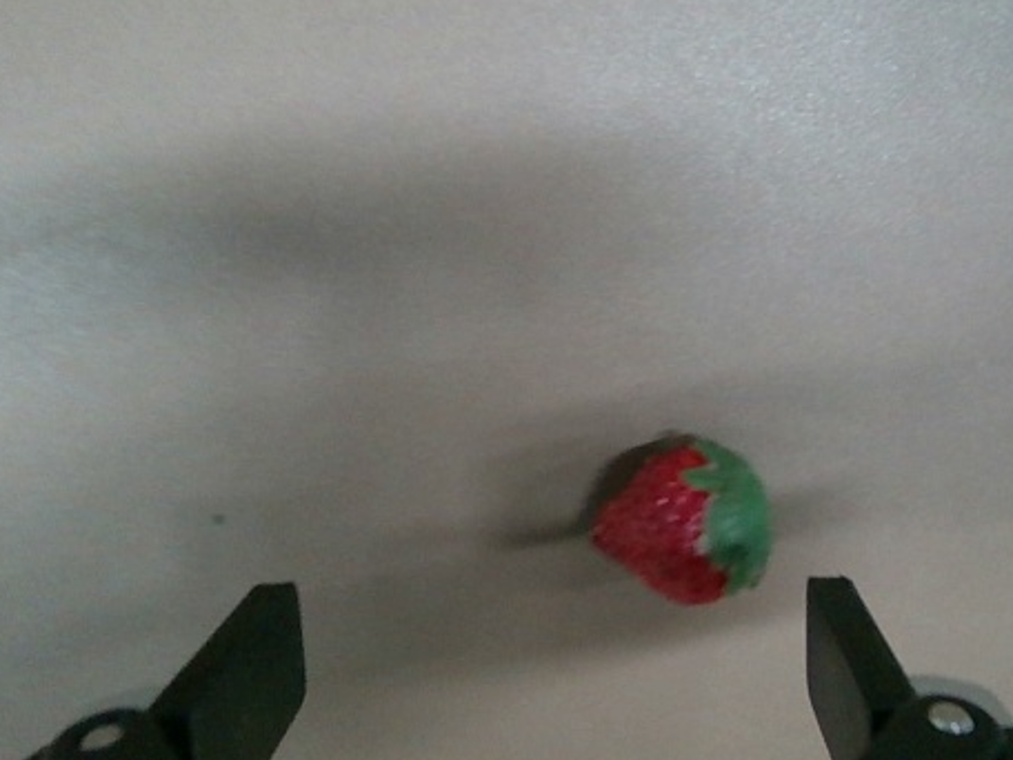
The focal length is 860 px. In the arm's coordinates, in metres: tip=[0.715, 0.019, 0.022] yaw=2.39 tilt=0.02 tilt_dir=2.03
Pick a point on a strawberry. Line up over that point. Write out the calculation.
Strawberry: pixel (687, 523)
Spot straight below the gripper: (560, 536)
Offset right in the image ≈ 0.026 m
Offset up in the image ≈ 0.009 m
Image right, in the arm's axes = (cos(yaw), sin(yaw)) = (cos(2.39), sin(2.39)) = (-0.731, 0.683)
Image up, in the arm's axes = (-sin(yaw), cos(yaw)) = (-0.683, -0.731)
Move = offset right · image right + offset up · image up = 0.026 · (-0.731, 0.683) + 0.009 · (-0.683, -0.731) = (-0.025, 0.011) m
Goal = tip + move = (0.715, 0.019) + (-0.025, 0.011) = (0.690, 0.030) m
Length of the move = √((-0.025)² + 0.011²) = 0.027 m
Lined up to begin with (within 0.02 m)? 0.027 ≥ 0.02, so no
